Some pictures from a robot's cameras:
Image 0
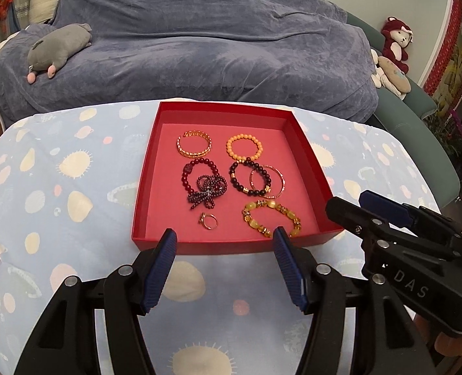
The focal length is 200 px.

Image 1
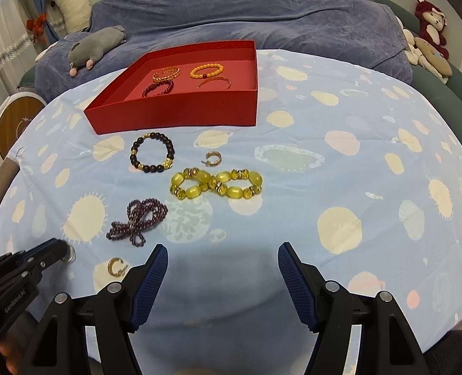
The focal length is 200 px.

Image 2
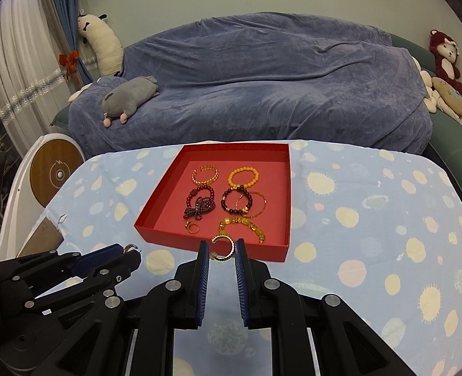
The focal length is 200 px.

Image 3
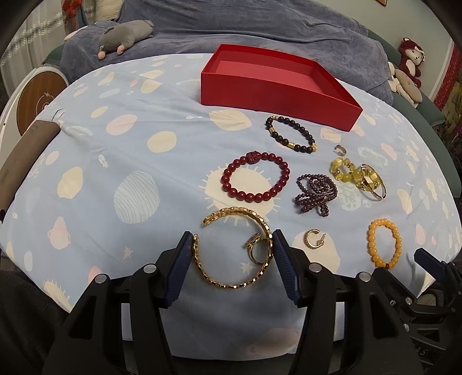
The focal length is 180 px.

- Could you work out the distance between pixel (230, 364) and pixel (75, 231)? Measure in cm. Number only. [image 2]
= 43.5
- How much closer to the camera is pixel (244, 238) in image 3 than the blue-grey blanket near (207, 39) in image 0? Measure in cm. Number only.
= 68.1
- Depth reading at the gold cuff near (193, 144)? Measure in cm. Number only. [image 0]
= 31.6
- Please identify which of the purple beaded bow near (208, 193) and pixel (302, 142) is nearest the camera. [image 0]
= purple beaded bow near (208, 193)
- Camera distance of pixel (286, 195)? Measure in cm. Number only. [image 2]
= 35.8
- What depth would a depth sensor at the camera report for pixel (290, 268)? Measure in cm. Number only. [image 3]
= 7.9
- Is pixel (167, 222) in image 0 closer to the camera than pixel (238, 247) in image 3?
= no
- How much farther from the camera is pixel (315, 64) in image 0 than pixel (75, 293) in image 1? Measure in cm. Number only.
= 71.6
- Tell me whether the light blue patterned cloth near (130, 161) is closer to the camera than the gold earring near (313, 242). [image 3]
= no
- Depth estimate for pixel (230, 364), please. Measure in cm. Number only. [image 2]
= 17.0
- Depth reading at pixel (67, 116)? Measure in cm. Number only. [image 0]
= 31.1
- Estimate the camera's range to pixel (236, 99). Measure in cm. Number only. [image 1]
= 19.7
